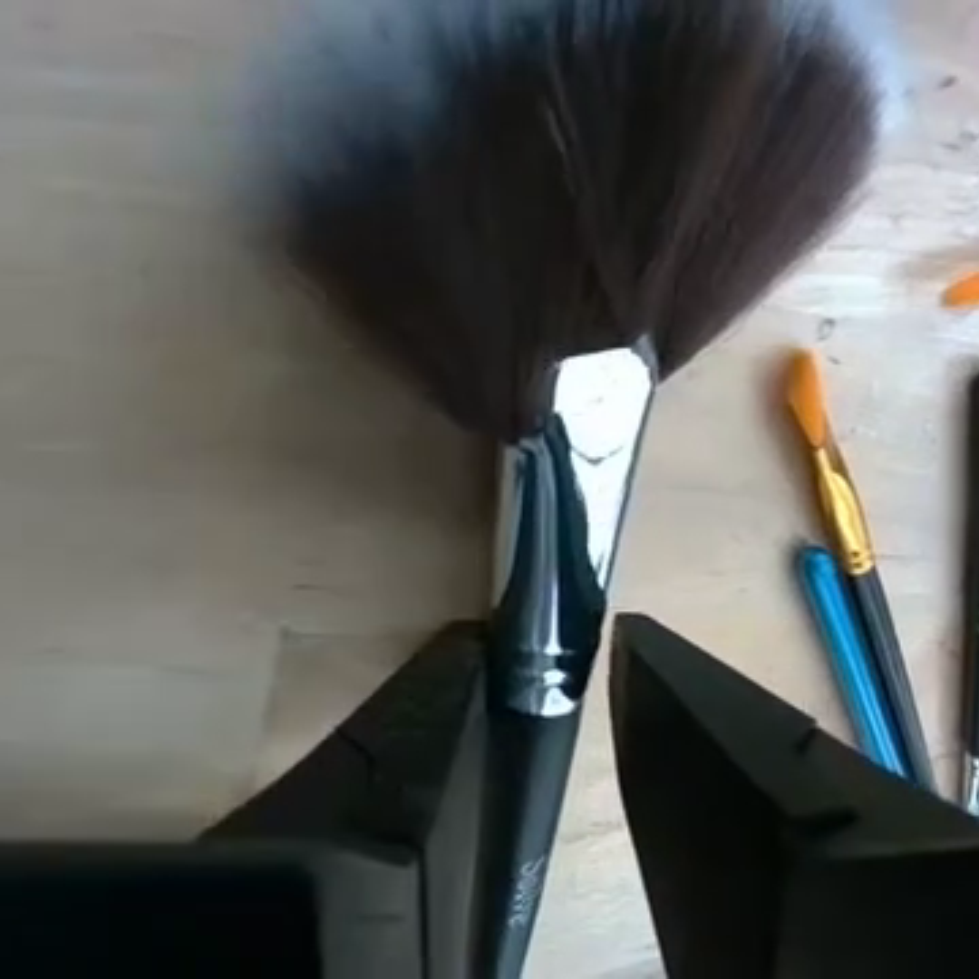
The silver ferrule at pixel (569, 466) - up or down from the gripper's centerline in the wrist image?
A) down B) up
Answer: B
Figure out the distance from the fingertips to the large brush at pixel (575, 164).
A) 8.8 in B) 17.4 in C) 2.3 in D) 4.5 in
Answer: C
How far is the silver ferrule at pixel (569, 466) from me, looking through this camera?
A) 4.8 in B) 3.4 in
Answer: B
